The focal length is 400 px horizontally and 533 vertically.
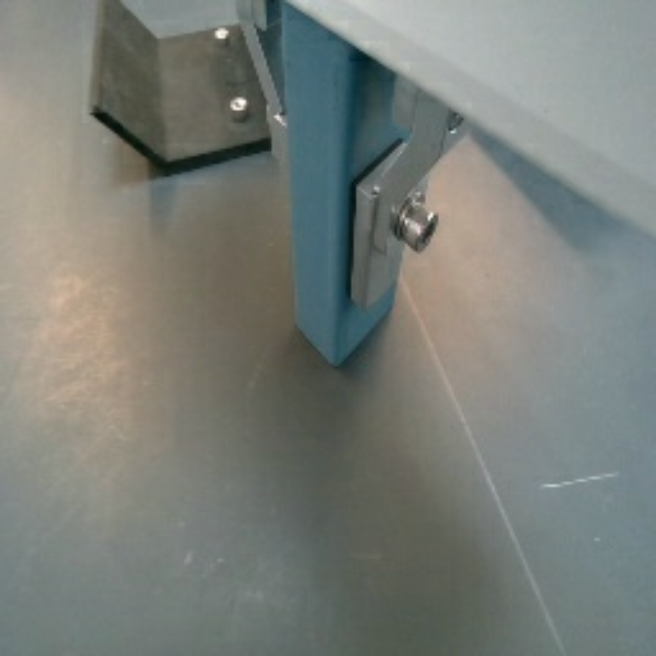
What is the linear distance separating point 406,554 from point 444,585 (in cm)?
1.3

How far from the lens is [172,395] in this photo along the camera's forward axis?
0.161 m

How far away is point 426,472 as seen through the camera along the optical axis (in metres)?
0.144

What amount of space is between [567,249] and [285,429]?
153mm

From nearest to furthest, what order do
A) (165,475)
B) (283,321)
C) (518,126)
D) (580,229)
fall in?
1. (518,126)
2. (165,475)
3. (283,321)
4. (580,229)

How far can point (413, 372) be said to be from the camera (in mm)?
164

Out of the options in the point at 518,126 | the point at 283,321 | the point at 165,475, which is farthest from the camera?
the point at 283,321

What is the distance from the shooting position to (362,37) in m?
0.077

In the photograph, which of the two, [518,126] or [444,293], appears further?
[444,293]

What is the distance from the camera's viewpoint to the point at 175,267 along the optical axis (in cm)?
19.3

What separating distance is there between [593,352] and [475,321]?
0.049m

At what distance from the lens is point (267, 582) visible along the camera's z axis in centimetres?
12.8

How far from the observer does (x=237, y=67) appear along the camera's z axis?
26.9 centimetres

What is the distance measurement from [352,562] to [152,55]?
27.4 centimetres

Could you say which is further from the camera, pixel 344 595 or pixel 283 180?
pixel 283 180

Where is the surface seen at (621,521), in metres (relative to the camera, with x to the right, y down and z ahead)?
(0.103, 0.050, 0.135)

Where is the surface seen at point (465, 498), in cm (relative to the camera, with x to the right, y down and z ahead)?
(5.1, 4.5, 14.0)

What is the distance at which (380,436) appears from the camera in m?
0.151

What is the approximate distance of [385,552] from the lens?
0.433ft

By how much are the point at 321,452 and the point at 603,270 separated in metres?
0.151

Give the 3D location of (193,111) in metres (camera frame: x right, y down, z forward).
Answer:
(-0.079, -0.101, 0.246)

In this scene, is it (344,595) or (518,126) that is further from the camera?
(344,595)

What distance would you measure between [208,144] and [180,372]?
113 mm
